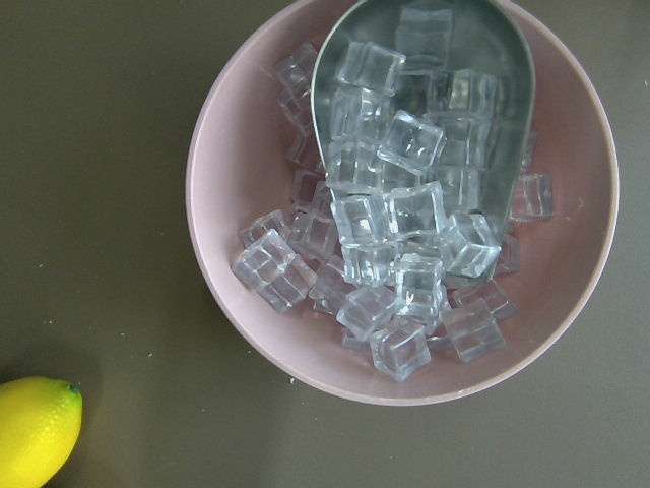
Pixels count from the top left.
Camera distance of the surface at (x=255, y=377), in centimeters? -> 32cm.
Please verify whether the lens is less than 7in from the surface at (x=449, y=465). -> No.
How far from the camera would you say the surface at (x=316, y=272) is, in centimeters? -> 26cm.
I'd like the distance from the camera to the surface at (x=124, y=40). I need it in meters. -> 0.32m.
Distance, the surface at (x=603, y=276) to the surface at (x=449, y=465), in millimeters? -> 165mm.
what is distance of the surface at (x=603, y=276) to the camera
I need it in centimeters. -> 31cm.
